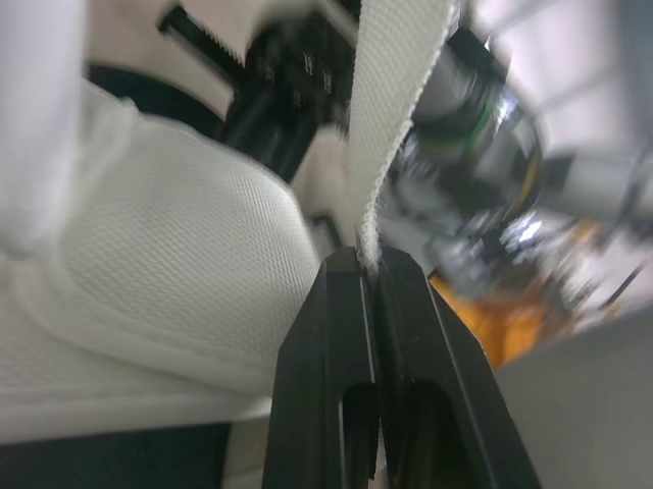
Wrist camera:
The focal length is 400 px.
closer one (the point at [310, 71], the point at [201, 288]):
The point at [201, 288]
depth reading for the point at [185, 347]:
8 cm
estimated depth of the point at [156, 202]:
9 cm
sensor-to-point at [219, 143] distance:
16 cm
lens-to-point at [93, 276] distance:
7 cm
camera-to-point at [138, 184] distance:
9 cm
